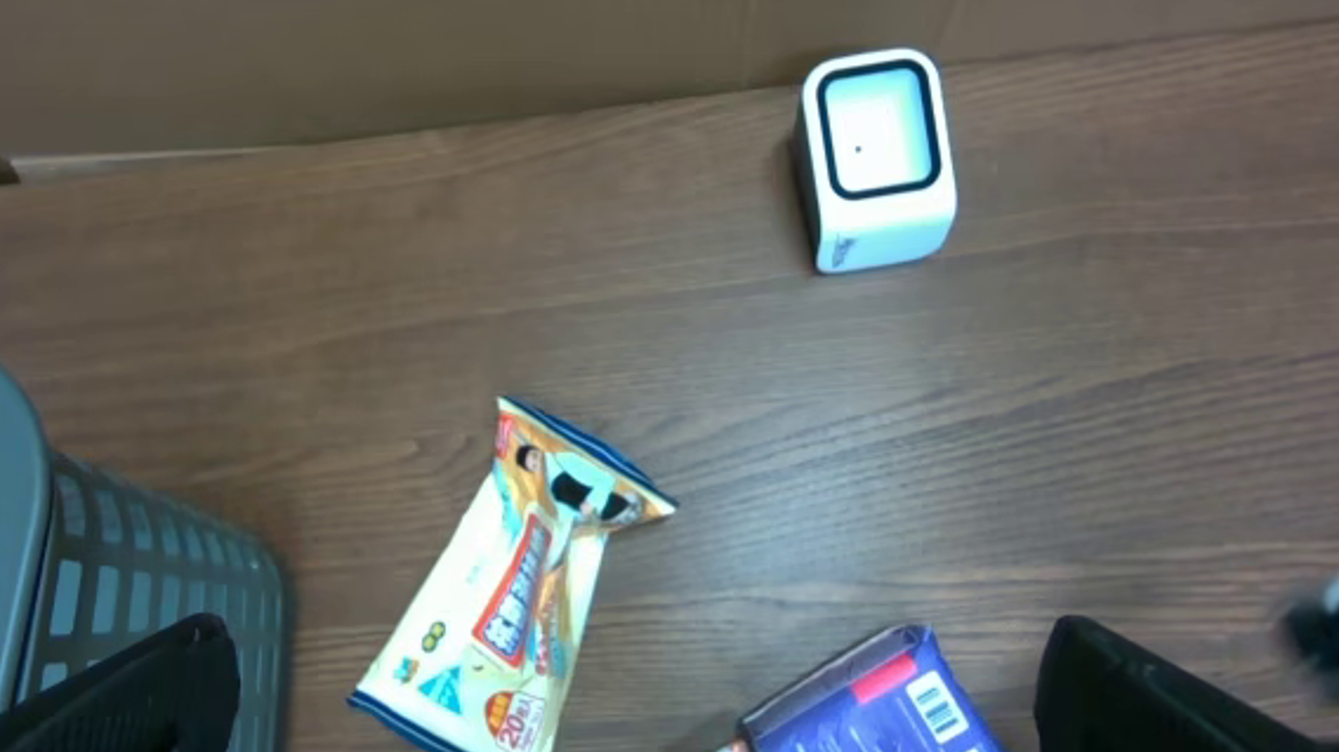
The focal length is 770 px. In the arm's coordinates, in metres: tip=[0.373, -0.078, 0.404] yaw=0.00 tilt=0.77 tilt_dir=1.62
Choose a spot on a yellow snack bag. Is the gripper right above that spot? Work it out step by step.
Yellow snack bag: at (465, 682)
Spot straight below the gripper: (652, 638)
Error right in the picture ~ -0.112 m
Error up in the picture ~ -0.027 m
Picture right, in the arm's axes = (cos(yaw), sin(yaw)) = (cos(0.00), sin(0.00)) = (1.000, 0.000)
Picture up, in the arm's axes = (-sin(yaw), cos(yaw)) = (0.000, 1.000)
Move = error right * picture right + error up * picture up = -0.112 * (1.000, 0.000) + (-0.027) * (0.000, 1.000) = (-0.112, -0.027) m
Goal = tip + move = (0.373, -0.078) + (-0.112, -0.027) = (0.261, -0.105) m
Distance to move = sqrt((-0.112)**2 + (-0.027)**2) = 0.115 m
Lined up (within 0.02 m)? 0.115 >= 0.02, so no
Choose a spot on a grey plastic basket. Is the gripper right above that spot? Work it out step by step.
Grey plastic basket: at (36, 562)
Spot straight below the gripper: (652, 638)
Error right in the picture ~ -0.198 m
Error up in the picture ~ 0.023 m
Picture right, in the arm's axes = (cos(yaw), sin(yaw)) = (cos(0.00), sin(0.00)) = (1.000, 0.000)
Picture up, in the arm's axes = (-sin(yaw), cos(yaw)) = (0.000, 1.000)
Move = error right * picture right + error up * picture up = -0.198 * (1.000, 0.000) + 0.023 * (0.000, 1.000) = (-0.198, 0.023) m
Goal = tip + move = (0.373, -0.078) + (-0.198, 0.023) = (0.175, -0.055) m
Distance to move = sqrt((-0.198)**2 + 0.023**2) = 0.199 m
Lined up (within 0.02 m)? 0.199 >= 0.02, so no
